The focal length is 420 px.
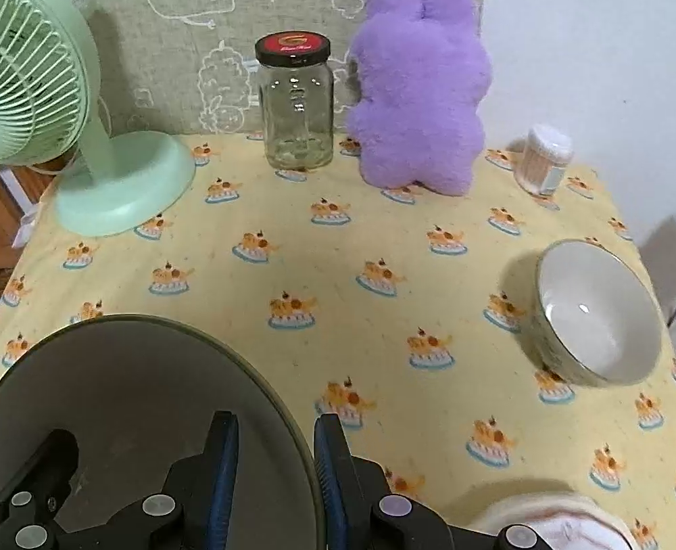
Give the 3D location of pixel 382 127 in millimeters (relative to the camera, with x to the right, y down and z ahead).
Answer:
(47, -143, 387)

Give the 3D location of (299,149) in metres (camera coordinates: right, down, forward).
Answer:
(-0.037, -0.131, 0.419)

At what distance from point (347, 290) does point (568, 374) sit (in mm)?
193

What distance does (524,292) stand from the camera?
0.363 m

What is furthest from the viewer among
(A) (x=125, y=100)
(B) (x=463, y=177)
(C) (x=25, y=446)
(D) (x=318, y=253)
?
(A) (x=125, y=100)

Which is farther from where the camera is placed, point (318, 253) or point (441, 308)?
point (318, 253)

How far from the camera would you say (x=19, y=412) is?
4.14 inches

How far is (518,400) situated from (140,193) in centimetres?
40.7

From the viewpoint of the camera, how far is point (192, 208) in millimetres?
406

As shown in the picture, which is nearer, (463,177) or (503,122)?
(463,177)

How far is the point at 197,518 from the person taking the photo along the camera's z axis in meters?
0.066

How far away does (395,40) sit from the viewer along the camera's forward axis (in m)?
0.346

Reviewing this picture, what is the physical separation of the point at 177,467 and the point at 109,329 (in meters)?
0.056

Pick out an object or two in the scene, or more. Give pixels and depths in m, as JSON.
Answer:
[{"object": "purple plush toy", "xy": [419, 86], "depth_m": 0.355}, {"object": "green desk fan", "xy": [7, 86], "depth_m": 0.196}, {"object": "pink-and-white marbled plate", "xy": [587, 548], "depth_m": 0.189}, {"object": "small cotton-swab container", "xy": [543, 157], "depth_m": 0.413}, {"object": "red-and-black lid", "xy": [293, 50], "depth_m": 0.344}, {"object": "yellow-clothed table", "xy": [343, 278], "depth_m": 0.360}]

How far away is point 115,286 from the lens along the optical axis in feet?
1.128

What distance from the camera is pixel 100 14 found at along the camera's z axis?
13.81 inches

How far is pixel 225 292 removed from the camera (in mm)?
346

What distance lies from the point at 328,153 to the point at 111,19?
0.981 feet
